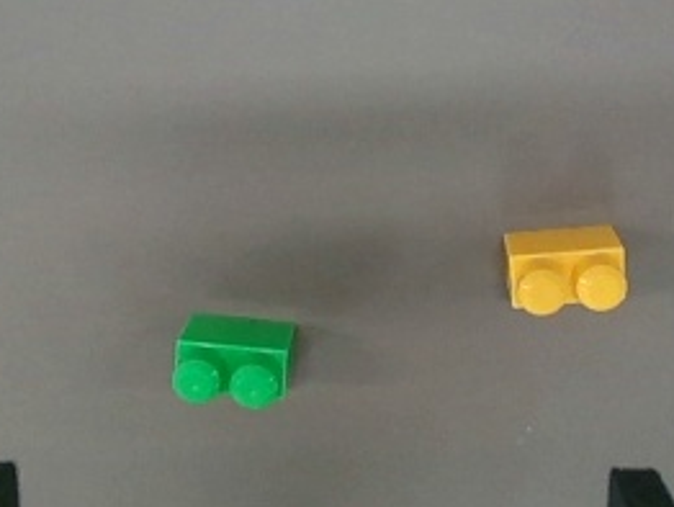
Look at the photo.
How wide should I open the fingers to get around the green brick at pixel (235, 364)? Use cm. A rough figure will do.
roughly 7cm
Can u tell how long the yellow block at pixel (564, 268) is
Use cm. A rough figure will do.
roughly 7cm
